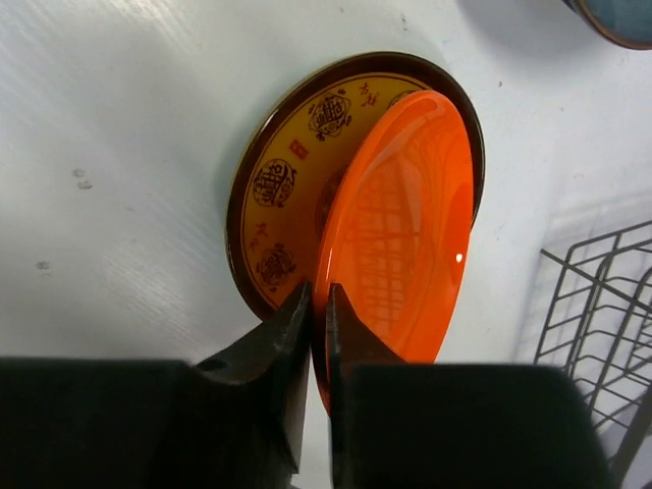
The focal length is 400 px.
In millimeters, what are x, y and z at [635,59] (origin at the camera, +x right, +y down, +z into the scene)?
(211, -128, 278)

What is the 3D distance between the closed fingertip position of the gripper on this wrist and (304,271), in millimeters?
59

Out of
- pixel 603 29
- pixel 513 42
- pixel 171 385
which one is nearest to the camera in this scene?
pixel 171 385

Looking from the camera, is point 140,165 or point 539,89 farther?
point 539,89

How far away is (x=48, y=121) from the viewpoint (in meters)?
0.14

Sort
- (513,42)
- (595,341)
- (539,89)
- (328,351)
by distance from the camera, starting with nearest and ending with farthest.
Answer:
(328,351)
(513,42)
(539,89)
(595,341)

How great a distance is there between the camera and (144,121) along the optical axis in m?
0.16

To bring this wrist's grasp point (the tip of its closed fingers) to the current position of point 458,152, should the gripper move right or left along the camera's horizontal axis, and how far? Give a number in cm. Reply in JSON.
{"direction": "right", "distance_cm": 6.9}

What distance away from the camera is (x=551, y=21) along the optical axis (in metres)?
0.23

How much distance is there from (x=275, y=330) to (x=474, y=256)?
22.2cm

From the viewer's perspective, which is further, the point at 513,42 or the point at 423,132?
the point at 513,42

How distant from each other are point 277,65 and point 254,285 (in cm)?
10.1

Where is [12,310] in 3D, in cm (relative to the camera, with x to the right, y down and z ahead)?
(-13.5, 2.9, 16.5)

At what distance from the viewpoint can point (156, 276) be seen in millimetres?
187

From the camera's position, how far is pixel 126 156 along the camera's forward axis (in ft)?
0.53

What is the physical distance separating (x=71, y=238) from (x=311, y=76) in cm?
12.2

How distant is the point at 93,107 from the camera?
0.490 feet

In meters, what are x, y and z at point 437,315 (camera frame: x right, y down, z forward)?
(0.060, 0.043, 0.233)

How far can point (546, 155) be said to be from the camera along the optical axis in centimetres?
27.8

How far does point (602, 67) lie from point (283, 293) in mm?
260

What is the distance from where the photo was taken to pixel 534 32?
229 mm

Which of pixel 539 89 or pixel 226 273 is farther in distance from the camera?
pixel 539 89

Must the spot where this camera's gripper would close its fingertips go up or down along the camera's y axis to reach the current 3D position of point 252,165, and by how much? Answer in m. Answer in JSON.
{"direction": "up", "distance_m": 0.052}

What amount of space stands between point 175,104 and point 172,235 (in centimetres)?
5.8

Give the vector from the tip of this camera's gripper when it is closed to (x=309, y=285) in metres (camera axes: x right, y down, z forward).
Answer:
(-0.003, -0.004, -0.008)

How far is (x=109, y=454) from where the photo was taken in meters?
0.03
